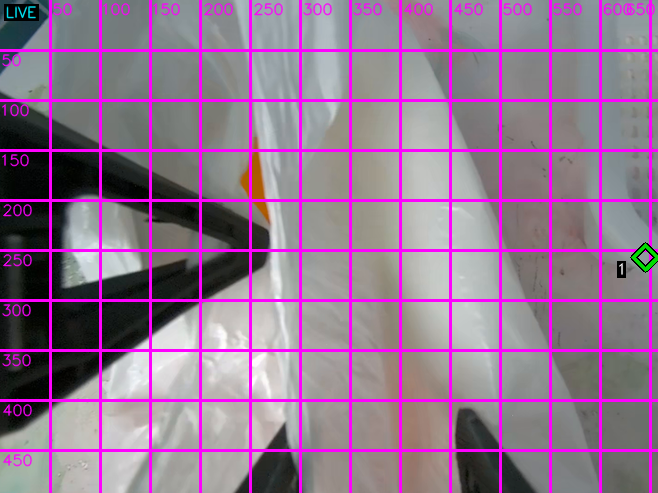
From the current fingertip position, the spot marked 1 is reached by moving 10.6 cm to the right, 3.0 cm up and 4.5 cm forward.
